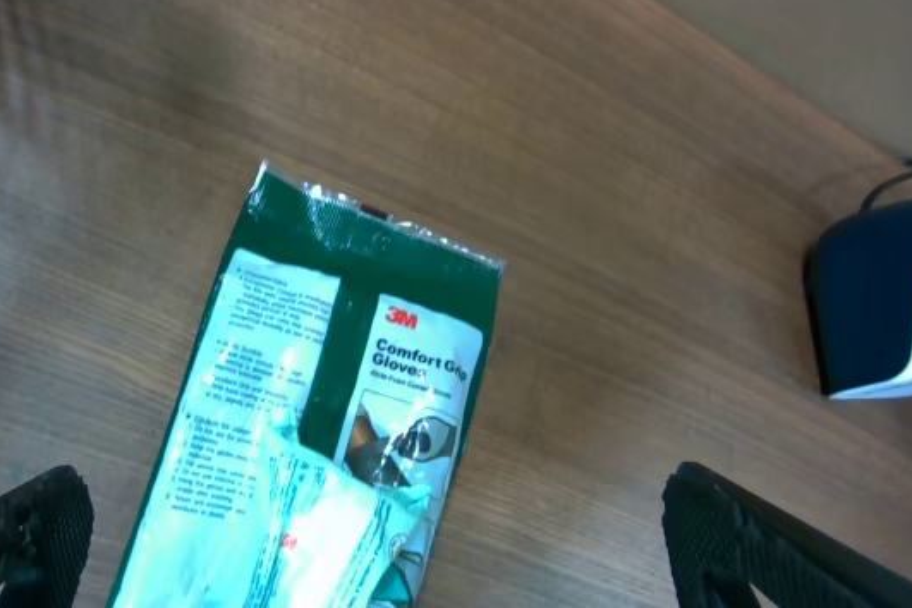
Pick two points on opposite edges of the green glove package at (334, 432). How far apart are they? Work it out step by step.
Physical span: about 12.7 cm
Edge pixels: (184, 383), (452, 472)
Span in the image = sqrt((452 - 184)^2 + (472 - 383)^2) = 282 px
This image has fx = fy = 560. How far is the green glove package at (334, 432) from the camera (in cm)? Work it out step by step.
Depth = focal length * physical span / span in the image = 560 * 12.7 / 282 = 25.2 cm
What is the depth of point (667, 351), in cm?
33.0
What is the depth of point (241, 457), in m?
0.234
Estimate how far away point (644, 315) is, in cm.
33.0
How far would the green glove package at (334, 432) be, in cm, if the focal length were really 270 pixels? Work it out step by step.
Depth = focal length * physical span / span in the image = 270 * 12.7 / 282 = 12.2 cm
